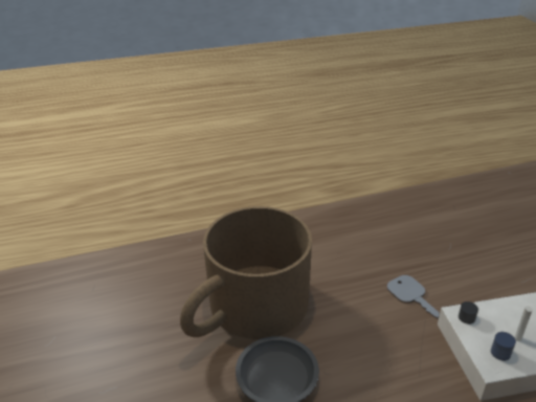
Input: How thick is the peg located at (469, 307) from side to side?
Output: 0.5 inches.
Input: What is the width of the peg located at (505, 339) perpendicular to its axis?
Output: 0.6 inches.
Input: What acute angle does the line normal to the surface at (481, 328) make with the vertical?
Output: 0 deg.
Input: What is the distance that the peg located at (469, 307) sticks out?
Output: 0.4 inches.
